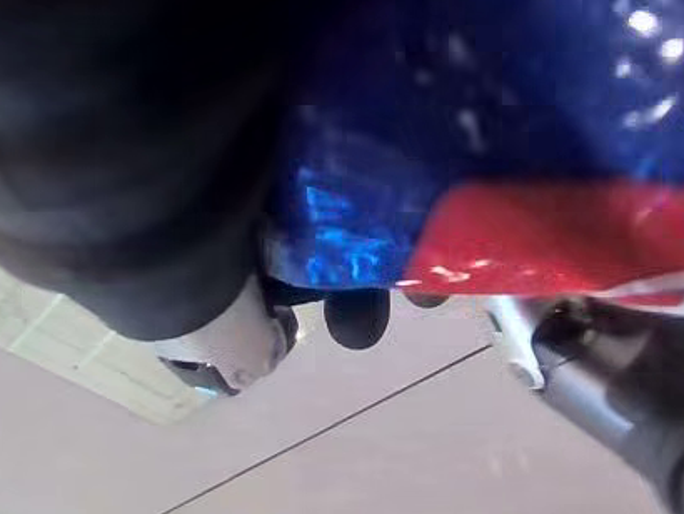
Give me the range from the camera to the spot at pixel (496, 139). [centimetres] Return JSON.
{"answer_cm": 8.8}
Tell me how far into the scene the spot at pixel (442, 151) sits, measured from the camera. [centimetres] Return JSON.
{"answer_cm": 8.8}
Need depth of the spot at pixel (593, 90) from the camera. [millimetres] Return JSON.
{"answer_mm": 81}
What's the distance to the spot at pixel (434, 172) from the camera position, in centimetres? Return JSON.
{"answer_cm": 8.9}
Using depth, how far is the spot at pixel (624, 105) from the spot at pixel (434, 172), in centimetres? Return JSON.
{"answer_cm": 2.7}
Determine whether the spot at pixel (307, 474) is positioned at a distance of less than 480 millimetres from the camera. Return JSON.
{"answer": false}
